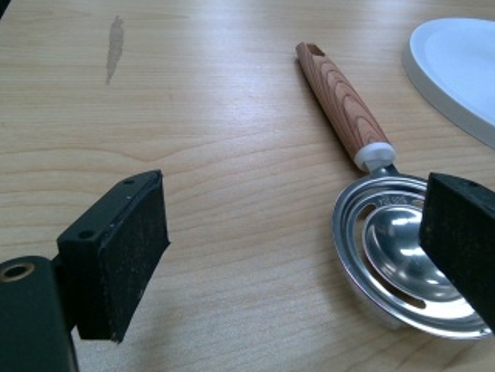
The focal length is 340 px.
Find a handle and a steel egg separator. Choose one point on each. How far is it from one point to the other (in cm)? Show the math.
Handle: pixel (359, 130), depth ≈ 16.4 cm
Steel egg separator: pixel (395, 275), depth ≈ 12.3 cm
Gap in the image plane ≈ 6.0 cm
Depth gap = 16.4 − 12.3 = 4.1 cm
Distance = √(gap in the image plane² + depth gap²) = √(6.0² + 4.1²) = 7.3 cm
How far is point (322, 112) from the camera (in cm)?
20.3
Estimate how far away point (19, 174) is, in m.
0.145
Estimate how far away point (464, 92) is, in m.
0.221
